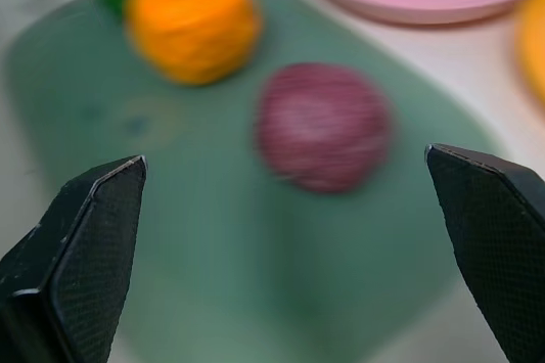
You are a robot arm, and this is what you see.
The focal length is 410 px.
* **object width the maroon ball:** 6 cm.
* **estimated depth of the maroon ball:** 16 cm.
